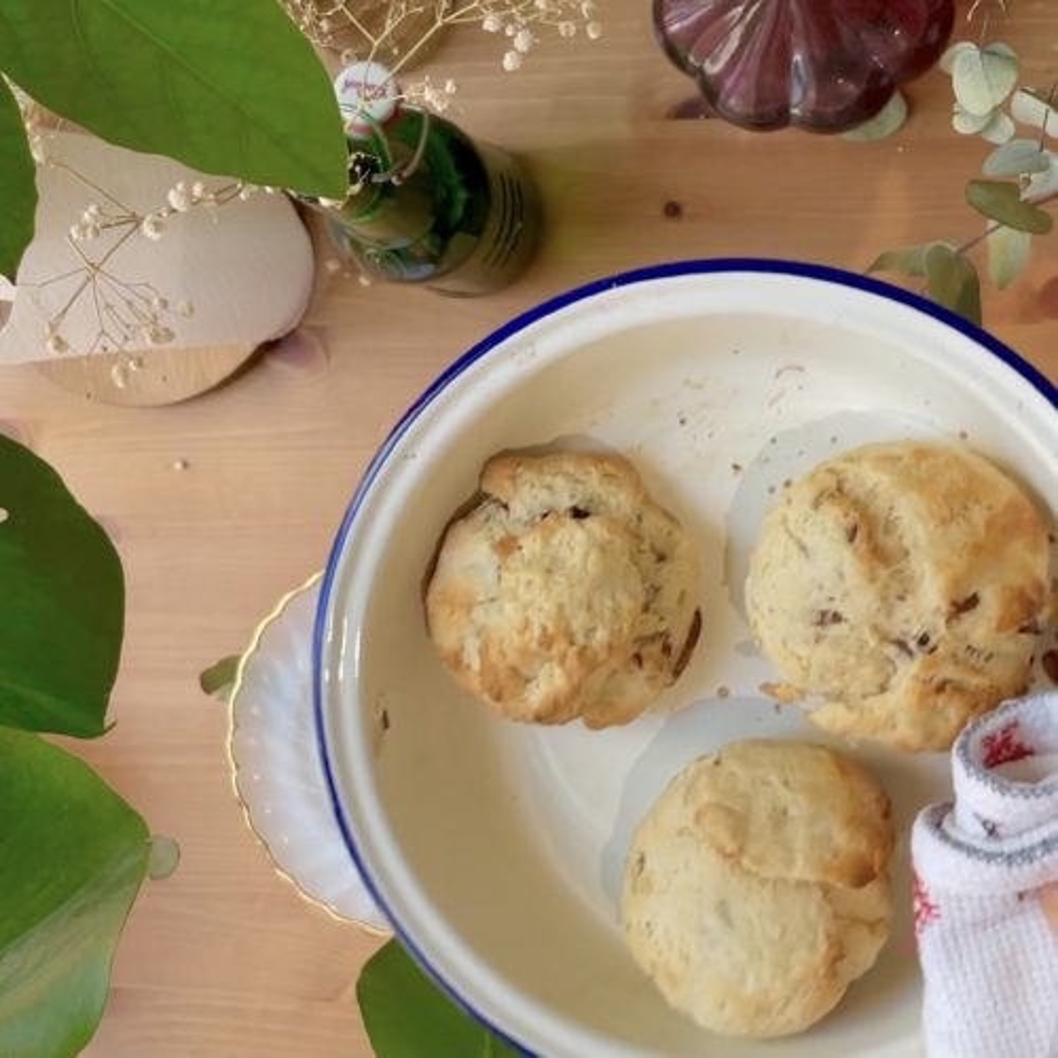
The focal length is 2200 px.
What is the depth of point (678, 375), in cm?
86.2
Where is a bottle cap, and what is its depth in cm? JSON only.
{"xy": [367, 96], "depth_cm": 77.3}
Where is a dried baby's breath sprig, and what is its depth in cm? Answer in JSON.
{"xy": [98, 267], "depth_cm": 83.9}
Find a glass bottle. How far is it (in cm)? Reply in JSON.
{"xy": [428, 195], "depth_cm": 82.6}
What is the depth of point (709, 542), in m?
0.871
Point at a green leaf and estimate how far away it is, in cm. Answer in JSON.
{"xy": [1008, 206], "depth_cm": 75.9}
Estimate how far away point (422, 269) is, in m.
0.848
